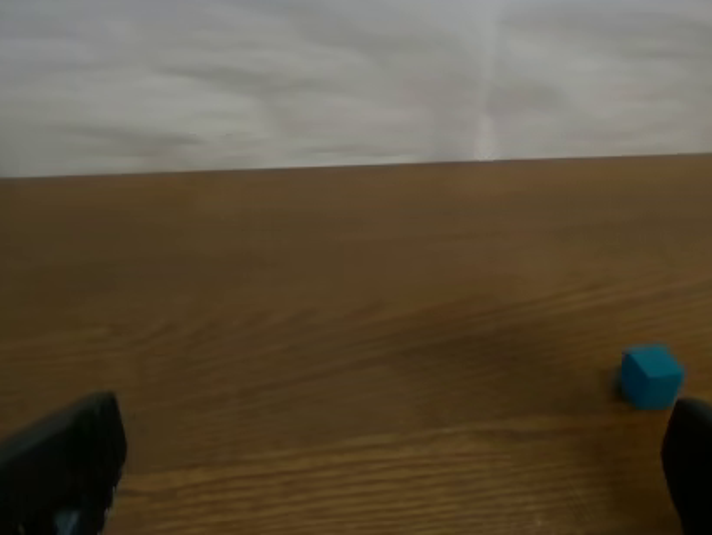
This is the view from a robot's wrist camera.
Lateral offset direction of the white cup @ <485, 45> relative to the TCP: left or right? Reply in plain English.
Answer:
I don't see a white cup.
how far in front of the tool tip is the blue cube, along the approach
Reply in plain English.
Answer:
Depth-wise, along the approach, the blue cube lies in front of the fingers by 19.7 cm.
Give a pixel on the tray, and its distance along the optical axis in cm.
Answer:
I don't see the tray anywhere in the frame.
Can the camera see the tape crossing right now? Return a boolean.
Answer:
false
